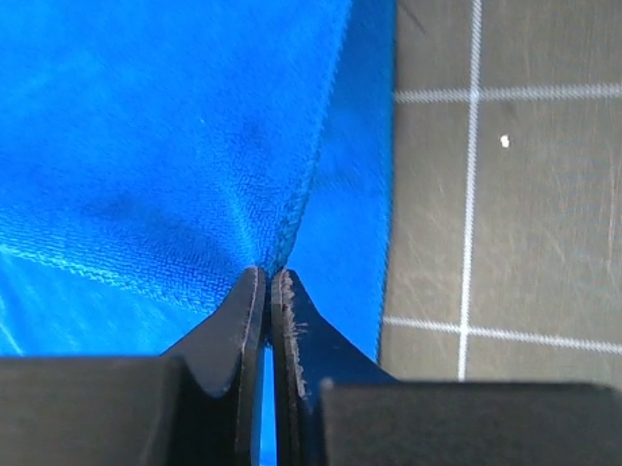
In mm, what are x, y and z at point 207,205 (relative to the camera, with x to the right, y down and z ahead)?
(-38, -10, 189)

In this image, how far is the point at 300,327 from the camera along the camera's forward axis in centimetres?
9.6

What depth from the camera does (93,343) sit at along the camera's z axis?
33.9 cm

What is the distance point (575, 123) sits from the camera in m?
0.215

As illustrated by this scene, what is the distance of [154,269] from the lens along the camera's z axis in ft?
0.565

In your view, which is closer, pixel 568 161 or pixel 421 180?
pixel 568 161

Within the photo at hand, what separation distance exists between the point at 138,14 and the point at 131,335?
189 millimetres

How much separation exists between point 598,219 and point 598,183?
1.5 centimetres

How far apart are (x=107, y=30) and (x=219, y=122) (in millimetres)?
88

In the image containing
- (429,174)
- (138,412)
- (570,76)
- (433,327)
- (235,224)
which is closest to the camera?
(138,412)

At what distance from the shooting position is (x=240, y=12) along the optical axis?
233 millimetres

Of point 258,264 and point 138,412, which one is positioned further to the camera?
point 258,264

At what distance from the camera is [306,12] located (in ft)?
0.734

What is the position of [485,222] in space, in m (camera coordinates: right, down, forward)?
(0.077, -0.005, 0.238)

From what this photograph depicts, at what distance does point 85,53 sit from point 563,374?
0.275 metres

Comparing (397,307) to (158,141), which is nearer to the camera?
(158,141)

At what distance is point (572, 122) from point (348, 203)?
9.9cm

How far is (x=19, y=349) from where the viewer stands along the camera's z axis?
1.187 feet

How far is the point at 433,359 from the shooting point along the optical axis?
26.7 cm

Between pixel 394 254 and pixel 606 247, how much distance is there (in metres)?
0.088

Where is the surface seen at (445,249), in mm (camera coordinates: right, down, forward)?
(62, 7, 248)

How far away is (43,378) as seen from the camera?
0.032m

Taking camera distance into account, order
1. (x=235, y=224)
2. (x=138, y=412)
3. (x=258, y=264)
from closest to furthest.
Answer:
1. (x=138, y=412)
2. (x=258, y=264)
3. (x=235, y=224)
